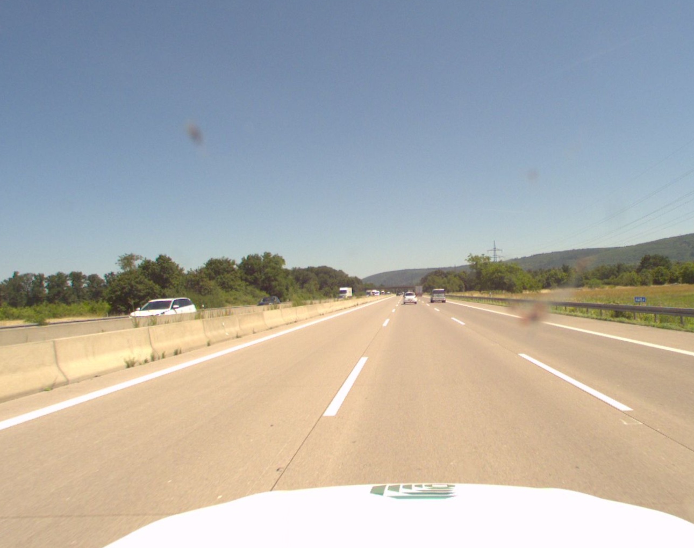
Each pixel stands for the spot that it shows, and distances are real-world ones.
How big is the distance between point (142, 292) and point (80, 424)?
68.6 meters

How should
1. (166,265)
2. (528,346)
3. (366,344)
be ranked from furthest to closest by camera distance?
(166,265), (366,344), (528,346)

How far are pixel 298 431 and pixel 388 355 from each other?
22.5 ft

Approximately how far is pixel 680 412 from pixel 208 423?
18.6 ft

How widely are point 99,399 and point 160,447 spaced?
3460 millimetres

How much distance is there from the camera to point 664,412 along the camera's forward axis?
5888 mm

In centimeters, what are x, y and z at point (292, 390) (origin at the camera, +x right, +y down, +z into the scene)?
(-82, 184, 842)

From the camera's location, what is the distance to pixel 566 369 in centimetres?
939

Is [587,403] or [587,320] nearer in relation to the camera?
[587,403]

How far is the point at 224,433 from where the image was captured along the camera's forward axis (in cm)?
593

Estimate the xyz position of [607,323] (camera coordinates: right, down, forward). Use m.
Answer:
(11.19, 2.09, 21.08)

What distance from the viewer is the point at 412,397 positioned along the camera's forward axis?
7.45m

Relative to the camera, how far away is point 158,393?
28.7ft

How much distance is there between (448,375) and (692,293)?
73076mm

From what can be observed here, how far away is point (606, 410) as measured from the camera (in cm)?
608

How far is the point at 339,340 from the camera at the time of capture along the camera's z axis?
55.7 ft

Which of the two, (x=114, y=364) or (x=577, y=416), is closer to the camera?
(x=577, y=416)

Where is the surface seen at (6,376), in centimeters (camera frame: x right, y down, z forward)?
(-529, 161, 889)

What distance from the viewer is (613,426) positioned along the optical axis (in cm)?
529

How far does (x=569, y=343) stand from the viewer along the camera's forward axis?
546 inches

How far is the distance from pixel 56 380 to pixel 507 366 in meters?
8.26

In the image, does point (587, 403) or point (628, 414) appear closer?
point (628, 414)

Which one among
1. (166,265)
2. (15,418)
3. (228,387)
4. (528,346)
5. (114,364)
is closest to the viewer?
(15,418)
